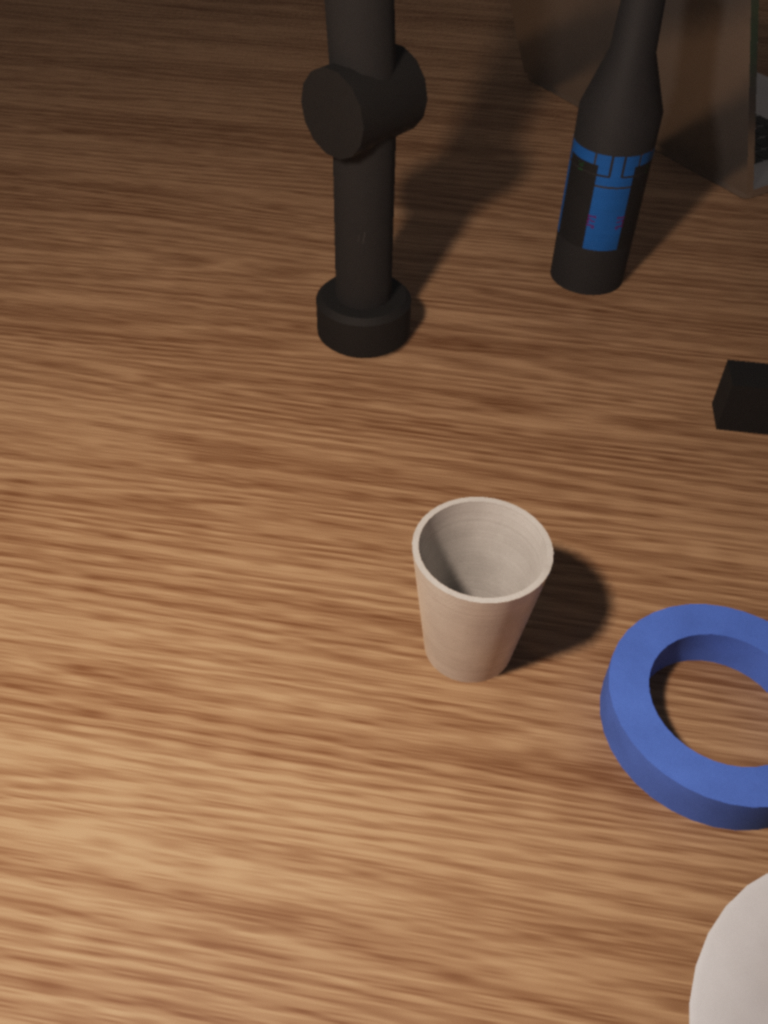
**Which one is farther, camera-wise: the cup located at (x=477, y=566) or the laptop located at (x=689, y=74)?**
The laptop

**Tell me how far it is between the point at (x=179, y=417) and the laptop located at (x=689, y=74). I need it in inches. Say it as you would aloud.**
Twenty-two inches

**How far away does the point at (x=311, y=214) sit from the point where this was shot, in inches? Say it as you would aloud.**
Thirty-two inches

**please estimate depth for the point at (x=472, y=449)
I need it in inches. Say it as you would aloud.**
Twenty-four inches

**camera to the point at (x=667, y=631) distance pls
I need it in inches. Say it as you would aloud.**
Nineteen inches

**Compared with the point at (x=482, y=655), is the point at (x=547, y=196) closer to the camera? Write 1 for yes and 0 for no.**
0

